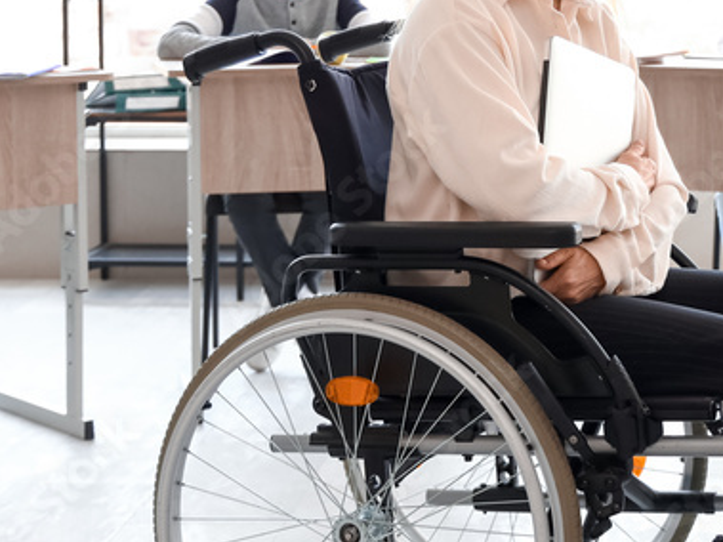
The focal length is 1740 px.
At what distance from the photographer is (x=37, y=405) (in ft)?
11.7

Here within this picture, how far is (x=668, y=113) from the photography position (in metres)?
3.77

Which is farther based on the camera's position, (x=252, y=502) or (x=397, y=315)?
(x=252, y=502)

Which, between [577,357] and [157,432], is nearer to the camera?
[577,357]

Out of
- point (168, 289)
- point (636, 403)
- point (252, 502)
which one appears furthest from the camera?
point (168, 289)

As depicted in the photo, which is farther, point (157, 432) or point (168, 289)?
point (168, 289)

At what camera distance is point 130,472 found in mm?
3139

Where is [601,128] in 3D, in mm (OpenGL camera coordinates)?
(274, 162, -1971)

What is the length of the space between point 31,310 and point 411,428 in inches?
124

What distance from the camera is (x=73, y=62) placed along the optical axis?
5422 mm

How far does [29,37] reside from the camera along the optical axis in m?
5.60

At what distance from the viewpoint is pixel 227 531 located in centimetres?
279

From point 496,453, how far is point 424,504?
4.7 inches

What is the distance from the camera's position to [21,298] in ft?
16.4

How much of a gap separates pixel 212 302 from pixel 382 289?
212 cm

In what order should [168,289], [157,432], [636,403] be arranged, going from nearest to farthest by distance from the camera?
[636,403] → [157,432] → [168,289]

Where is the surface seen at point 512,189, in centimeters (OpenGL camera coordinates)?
(16, 8, -179)

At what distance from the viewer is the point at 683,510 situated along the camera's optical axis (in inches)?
72.5

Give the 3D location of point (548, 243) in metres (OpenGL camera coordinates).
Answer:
(0.18, 0.03, -1.68)

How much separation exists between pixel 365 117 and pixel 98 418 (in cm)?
180

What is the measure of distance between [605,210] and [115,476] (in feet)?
4.91

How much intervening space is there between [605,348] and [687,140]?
205 centimetres

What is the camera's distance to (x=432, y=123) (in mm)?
1828
